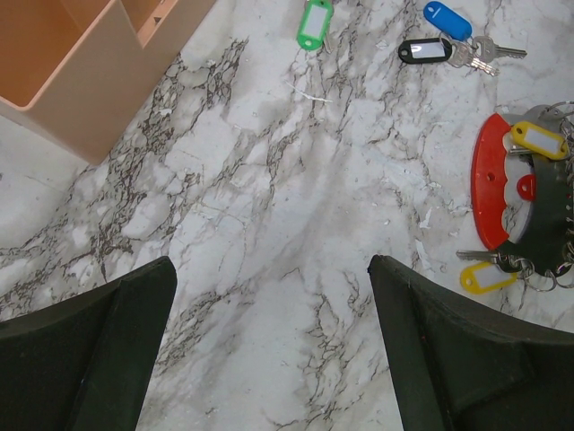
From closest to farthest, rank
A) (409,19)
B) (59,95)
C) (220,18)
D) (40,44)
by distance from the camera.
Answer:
1. (59,95)
2. (40,44)
3. (220,18)
4. (409,19)

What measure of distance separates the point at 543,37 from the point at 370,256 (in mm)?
269

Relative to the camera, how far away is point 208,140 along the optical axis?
273 mm

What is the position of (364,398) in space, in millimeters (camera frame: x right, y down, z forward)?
(54, 129, 254)

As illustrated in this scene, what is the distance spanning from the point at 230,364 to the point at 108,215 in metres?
0.139

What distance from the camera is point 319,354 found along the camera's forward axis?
25.6 cm

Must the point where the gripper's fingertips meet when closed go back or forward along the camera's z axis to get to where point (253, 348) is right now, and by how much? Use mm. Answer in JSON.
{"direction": "forward", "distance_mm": 102}

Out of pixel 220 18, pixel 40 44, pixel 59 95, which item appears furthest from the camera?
pixel 220 18

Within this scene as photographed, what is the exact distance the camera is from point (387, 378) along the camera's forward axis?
258 millimetres

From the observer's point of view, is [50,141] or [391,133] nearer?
[50,141]

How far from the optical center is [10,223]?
0.247m

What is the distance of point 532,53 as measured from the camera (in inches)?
12.63

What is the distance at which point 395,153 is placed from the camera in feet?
0.947

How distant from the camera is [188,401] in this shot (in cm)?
24.1

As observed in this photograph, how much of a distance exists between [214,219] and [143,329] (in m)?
0.153

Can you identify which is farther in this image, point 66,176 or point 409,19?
point 409,19

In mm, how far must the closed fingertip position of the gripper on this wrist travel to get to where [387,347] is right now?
55

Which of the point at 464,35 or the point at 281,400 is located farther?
the point at 464,35

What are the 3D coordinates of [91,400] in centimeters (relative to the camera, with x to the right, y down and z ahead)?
(-4.9, 4.4, 8.5)

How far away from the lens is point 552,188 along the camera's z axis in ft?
0.970

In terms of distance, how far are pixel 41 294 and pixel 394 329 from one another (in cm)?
24.2

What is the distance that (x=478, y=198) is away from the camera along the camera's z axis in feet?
0.939

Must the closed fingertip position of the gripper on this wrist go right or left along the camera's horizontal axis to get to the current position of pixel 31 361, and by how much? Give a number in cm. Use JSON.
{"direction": "left", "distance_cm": 4.1}

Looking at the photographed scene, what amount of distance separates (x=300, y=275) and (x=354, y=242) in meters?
0.049

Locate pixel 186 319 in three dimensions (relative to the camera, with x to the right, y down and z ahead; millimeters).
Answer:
(-74, 70, 250)

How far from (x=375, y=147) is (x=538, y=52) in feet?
0.622

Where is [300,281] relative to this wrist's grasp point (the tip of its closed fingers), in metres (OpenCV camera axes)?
(0.014, 0.027, 0.114)
